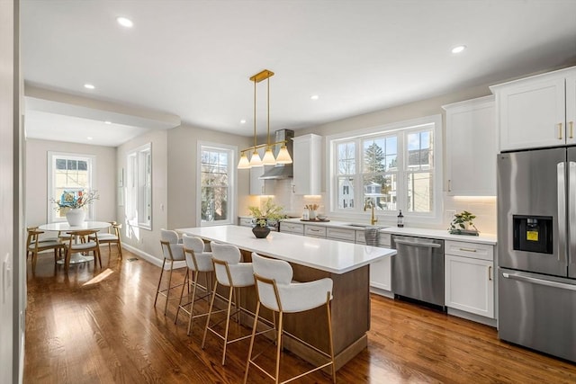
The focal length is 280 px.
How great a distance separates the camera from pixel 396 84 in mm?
3502

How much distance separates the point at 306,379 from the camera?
214 cm

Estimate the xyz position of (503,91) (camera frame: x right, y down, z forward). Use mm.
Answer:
(2142, -1002, 2818)

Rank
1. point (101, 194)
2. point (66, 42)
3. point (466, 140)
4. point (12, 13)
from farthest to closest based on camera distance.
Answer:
point (101, 194) → point (466, 140) → point (66, 42) → point (12, 13)

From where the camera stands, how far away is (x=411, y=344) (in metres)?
2.65

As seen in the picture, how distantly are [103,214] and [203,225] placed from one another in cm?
378

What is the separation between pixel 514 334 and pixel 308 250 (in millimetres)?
2083

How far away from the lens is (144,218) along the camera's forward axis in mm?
6320

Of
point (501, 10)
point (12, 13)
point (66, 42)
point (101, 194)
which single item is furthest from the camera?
point (101, 194)

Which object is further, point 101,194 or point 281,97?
point 101,194

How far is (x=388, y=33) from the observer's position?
7.93 ft

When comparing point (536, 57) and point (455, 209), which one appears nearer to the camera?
point (536, 57)

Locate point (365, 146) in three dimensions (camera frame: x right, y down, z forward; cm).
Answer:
(132, -78, 481)

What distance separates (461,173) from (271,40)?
2.70 m

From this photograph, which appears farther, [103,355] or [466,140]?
[466,140]

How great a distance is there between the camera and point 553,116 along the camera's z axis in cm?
254

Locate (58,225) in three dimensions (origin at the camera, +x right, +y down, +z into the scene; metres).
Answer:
(-4.64, 0.67, 5.73)

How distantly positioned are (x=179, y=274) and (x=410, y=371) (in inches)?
153

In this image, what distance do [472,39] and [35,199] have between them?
8833mm

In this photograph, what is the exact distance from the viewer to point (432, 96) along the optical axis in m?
3.89

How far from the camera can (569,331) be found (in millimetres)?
2377

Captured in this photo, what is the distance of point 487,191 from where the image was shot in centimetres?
327

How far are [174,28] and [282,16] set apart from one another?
897mm
